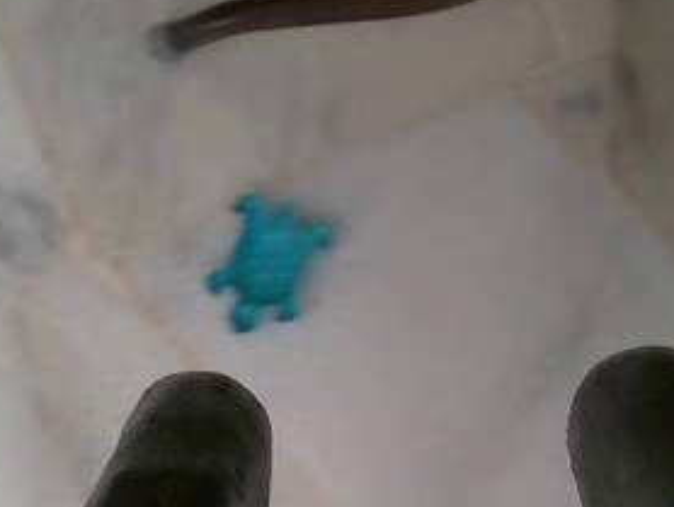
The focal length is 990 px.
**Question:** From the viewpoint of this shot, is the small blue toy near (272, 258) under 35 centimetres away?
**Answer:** no

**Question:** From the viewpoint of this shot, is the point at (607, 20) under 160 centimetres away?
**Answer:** yes

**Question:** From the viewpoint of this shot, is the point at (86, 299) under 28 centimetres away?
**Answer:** no

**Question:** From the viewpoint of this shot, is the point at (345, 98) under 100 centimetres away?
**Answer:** yes

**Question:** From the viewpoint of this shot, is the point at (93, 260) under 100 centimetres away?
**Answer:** yes

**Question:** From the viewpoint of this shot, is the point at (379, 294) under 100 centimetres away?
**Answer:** yes

